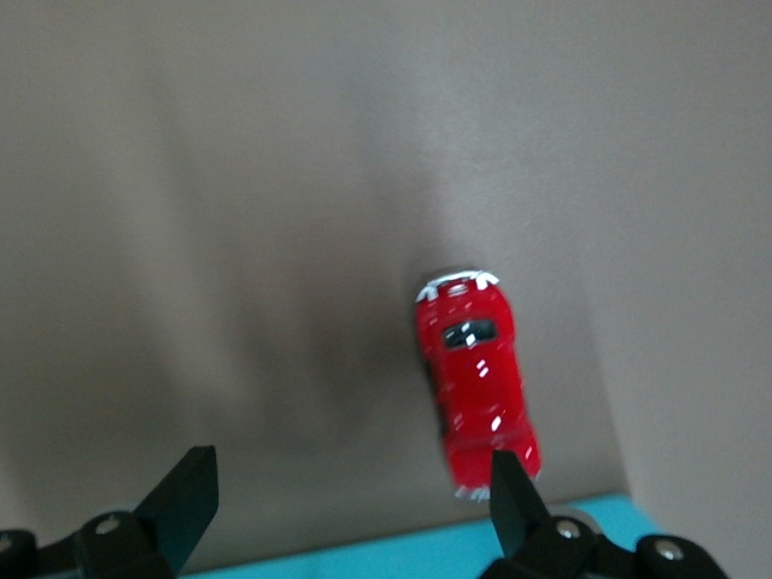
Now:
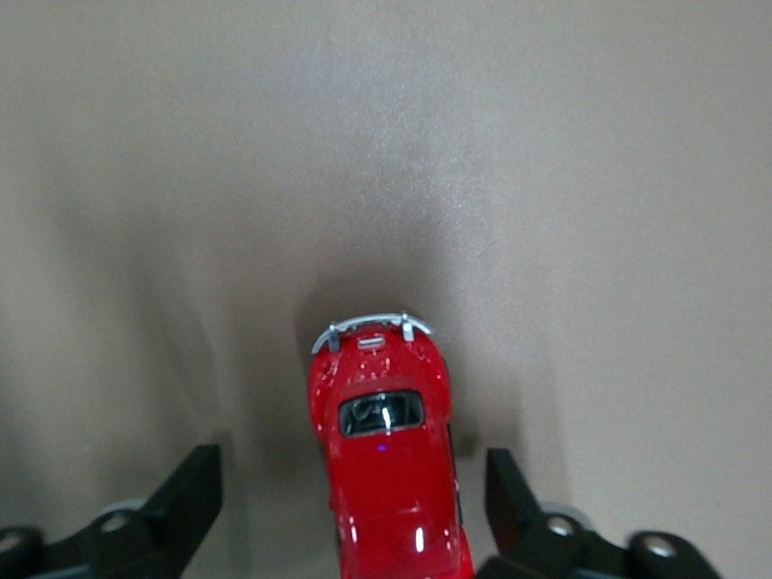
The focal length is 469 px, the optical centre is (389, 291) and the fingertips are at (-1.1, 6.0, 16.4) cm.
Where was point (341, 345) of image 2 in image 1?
[438, 294]
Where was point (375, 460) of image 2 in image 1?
[465, 366]
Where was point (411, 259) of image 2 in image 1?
[480, 233]
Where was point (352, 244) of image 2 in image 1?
[437, 226]
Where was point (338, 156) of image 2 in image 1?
[424, 165]
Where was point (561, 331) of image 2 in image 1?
[592, 275]
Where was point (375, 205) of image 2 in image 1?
[451, 197]
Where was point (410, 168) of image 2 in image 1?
[475, 169]
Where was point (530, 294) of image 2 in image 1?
[566, 250]
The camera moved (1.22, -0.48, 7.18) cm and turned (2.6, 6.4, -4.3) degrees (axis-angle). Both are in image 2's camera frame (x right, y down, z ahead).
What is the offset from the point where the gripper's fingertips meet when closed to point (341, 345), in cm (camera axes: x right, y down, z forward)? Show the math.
Same point in image 1: (438, 294)
Lens distortion: small
With the camera's turn undone = (438, 294) rotated by (-2.6, -6.4, 4.3) degrees = (384, 317)
Disparity in x = 384 - 341 = 43 px
Pixels from centre = 384 - 389 = -5 px
Depth = (focal length * move right - pixels from centre * move ahead) / disparity = (469 * 1.22 - (-5) * 7.18) / 43 = (572.18 - (-35.9)) / 43 = 608.08 / 43 = 14.1 cm
Right of the camera = (x - centre x) * depth / focal length = (341 - 389) * 14.1 / 469 = -1.4 cm
Down from the camera = (y - centre y) * depth / focal length = (345 - 291) * 14.1 / 469 = 1.6 cm
Offset = (right, down, depth) - fingertips = (-1.4, 1.6, 14.1) - (-1.1, 6.0, 16.4) = (-0.3, -4.4, -2.3) cm
Between the fingers? no
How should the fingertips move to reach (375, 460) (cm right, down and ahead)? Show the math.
Same point in image 1: (465, 366)
Lens distortion: small
With the camera's turn undone = (465, 366) rotated by (-2.6, -6.4, 4.3) degrees = (406, 391)
Disparity in y = 391 - 460 = -69 px
Pixels from centre = 391 - 291 = 100 px
Depth = (focal length * move down - pixels from centre * move ahead) / disparity = (469 * (-0.48) - 100 * 7.18) / (-69) = (-225.12 - 718) / (-69) = -943.12 / (-69) = 13.7 cm
Right of the camera = (x - centre x) * depth / focal length = (375 - 389) * 13.7 / 469 = -0.4 cm
Down from the camera = (y - centre y) * depth / focal length = (460 - 291) * 13.7 / 469 = 4.9 cm
Offset = (right, down, depth) - fingertips = (-0.4, 4.9, 13.7) - (-1.1, 6.0, 16.4) = (0.7, -1.1, -2.7) cm
Between the fingers? maybe
